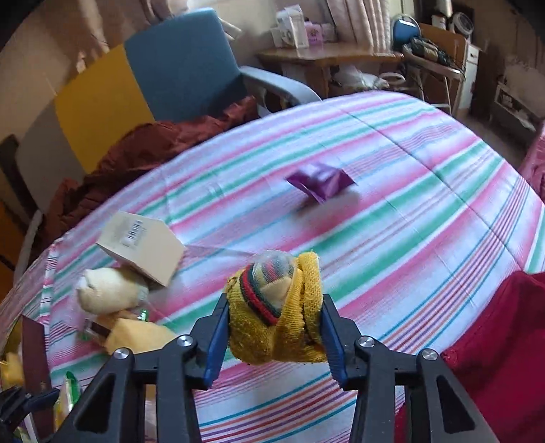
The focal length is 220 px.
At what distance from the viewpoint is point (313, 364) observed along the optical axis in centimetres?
13.9

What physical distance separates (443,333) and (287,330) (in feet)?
0.48

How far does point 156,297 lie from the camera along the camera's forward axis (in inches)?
8.03

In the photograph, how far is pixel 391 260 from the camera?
18.0 centimetres

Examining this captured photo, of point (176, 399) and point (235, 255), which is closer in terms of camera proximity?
point (176, 399)

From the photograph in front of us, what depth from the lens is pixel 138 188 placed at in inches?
13.27

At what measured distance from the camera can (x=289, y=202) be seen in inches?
9.66

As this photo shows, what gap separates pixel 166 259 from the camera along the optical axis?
0.21 meters

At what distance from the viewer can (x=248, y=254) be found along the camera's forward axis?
8.47 inches

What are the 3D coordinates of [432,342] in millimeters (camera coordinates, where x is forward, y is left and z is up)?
(124, -130, -94)

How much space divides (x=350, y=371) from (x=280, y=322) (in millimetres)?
43

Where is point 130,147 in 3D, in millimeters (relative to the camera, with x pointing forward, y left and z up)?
(417, 327, 178)

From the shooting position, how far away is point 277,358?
3.88 inches

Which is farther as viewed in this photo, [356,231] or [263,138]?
[263,138]

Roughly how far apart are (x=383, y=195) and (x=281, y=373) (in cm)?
20.7

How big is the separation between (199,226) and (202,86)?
2.361 ft

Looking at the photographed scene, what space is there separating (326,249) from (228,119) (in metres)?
0.41

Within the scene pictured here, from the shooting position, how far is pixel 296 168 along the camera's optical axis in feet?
0.92

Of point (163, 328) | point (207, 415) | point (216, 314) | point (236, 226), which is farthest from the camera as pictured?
point (236, 226)

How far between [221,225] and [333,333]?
0.624ft

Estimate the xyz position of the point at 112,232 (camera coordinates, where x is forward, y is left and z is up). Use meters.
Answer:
(0.208, 0.186, -0.008)

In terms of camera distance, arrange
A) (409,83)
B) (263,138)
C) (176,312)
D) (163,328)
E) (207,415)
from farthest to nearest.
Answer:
(409,83) > (263,138) > (176,312) > (163,328) > (207,415)

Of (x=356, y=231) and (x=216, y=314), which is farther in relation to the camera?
(x=356, y=231)
